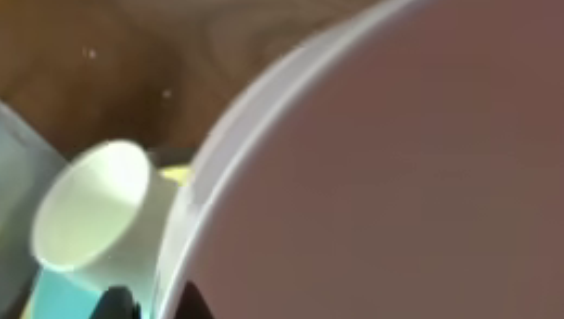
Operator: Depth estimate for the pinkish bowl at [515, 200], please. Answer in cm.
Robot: 14.0 cm
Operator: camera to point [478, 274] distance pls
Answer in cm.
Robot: 14.3 cm
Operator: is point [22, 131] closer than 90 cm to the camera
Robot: yes
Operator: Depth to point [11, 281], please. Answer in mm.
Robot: 501 mm
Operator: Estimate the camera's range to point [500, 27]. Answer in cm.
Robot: 12.3 cm
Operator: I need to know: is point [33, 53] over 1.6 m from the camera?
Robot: no
